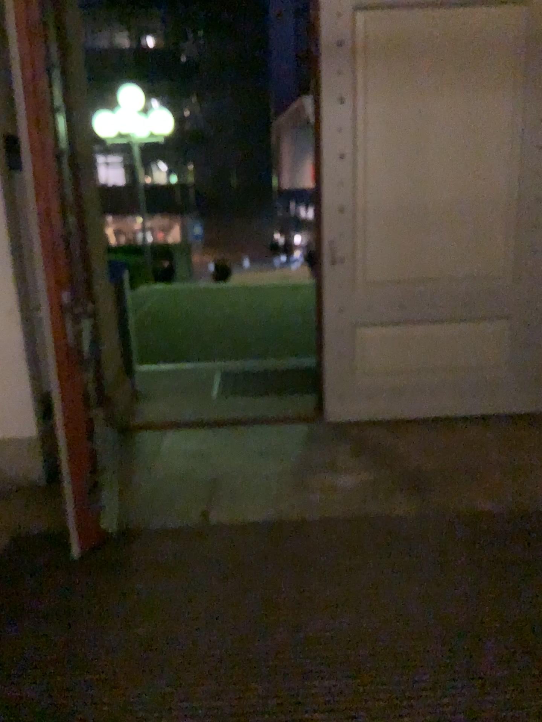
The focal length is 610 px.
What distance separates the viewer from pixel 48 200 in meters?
2.32

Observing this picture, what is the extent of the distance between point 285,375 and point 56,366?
264 cm

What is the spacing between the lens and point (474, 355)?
3.97 meters

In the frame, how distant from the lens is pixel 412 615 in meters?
2.23

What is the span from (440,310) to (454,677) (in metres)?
2.39

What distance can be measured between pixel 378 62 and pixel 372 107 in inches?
9.6

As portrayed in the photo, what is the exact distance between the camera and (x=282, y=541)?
2.72 m

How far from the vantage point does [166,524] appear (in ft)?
9.45

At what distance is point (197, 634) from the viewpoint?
2168 millimetres

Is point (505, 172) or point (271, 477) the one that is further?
point (505, 172)

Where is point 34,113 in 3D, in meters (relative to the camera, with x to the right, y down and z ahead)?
(-0.87, -0.88, 2.25)

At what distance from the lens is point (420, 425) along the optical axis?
3.95 meters

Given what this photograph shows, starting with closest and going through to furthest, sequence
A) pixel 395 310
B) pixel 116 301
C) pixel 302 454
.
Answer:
pixel 302 454, pixel 395 310, pixel 116 301

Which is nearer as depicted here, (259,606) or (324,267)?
(259,606)

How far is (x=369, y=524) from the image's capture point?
9.25 ft

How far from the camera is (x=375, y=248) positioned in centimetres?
379

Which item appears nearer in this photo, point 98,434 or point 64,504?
point 64,504

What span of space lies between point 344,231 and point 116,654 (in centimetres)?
262

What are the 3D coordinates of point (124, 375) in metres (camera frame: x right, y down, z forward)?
(-1.06, 0.16, 4.44)

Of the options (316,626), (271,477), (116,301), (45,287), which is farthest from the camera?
(116,301)

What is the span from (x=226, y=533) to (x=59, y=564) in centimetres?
72

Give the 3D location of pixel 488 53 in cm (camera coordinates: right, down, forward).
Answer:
(126, -172, 353)

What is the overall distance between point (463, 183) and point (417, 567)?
2.31 metres
